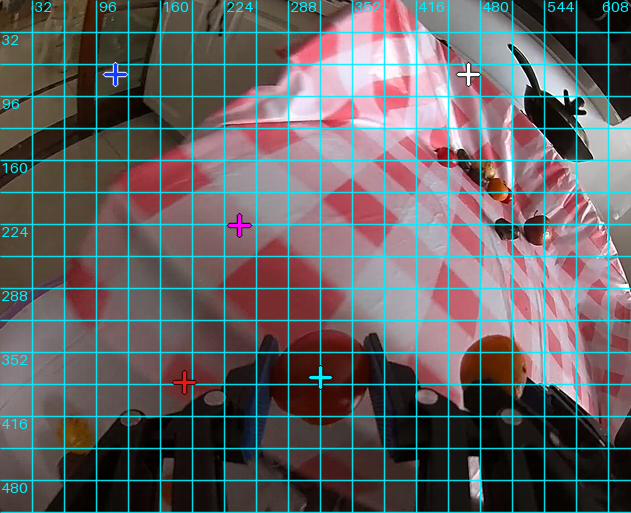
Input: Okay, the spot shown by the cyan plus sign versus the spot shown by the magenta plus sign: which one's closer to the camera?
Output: The spot shown by the cyan plus sign.
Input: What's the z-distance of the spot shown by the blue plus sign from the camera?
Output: Approximately 0.910 m.
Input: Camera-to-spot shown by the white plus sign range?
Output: Approximately 0.435 m.
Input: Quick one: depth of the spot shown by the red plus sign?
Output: Approximately 0.151 m.
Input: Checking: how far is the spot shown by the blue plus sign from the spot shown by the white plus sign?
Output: Approximately 1.418 m.
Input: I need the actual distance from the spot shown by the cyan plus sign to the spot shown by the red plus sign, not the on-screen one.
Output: Approximately 0.105 m.
